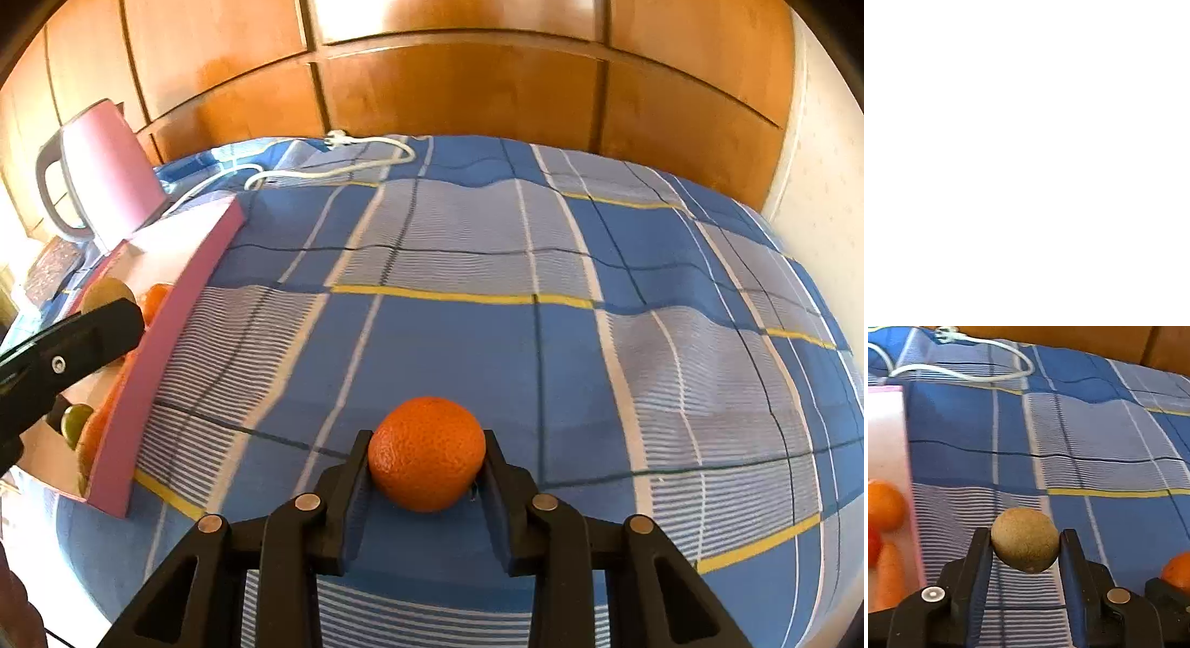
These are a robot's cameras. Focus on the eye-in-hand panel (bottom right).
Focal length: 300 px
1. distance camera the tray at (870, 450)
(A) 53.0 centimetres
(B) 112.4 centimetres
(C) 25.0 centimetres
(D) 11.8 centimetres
C
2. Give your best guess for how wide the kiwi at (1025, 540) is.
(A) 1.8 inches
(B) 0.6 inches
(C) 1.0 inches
C
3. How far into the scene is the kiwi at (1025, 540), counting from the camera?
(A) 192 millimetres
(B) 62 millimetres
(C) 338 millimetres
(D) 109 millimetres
D
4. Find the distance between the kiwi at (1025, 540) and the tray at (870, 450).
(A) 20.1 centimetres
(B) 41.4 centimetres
A
